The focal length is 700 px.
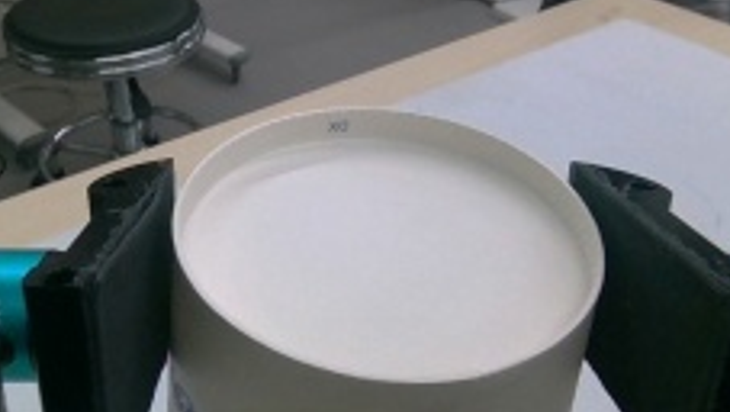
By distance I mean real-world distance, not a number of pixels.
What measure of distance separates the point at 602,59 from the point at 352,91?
0.20m

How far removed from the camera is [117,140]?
1180 mm

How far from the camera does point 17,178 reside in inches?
56.19

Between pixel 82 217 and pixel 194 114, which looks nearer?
pixel 82 217

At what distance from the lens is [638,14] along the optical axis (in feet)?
2.22

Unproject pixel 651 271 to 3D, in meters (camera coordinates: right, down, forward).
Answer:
(0.034, 0.008, 0.087)

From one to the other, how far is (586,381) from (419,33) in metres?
1.91

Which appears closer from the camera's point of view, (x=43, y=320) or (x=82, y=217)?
(x=43, y=320)

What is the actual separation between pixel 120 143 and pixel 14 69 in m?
0.84

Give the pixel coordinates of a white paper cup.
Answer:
(374, 304)

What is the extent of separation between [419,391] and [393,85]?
463 millimetres

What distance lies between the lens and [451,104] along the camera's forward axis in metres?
0.48

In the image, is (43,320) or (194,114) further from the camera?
(194,114)

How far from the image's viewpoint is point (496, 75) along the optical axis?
1.721 ft

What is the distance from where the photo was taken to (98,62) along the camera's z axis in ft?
3.28

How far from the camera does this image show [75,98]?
5.598ft

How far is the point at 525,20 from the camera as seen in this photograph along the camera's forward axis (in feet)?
2.16

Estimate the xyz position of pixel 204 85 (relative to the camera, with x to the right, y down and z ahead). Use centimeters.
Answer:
(-42.0, -31.3, 178.6)
